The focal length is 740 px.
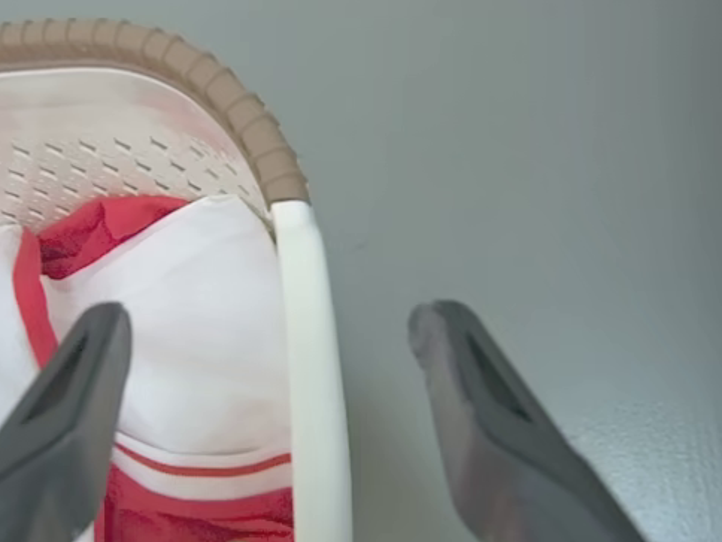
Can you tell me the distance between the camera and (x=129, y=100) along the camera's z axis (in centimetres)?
18.9

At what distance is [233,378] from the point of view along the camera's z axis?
22.0 cm

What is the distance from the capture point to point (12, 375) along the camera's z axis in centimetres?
19.9

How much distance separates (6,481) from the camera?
0.07 metres

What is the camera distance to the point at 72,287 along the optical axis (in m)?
0.24

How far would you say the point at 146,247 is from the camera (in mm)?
229

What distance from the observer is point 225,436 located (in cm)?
21.7

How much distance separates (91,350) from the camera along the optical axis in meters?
0.09

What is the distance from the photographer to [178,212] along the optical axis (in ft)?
0.75
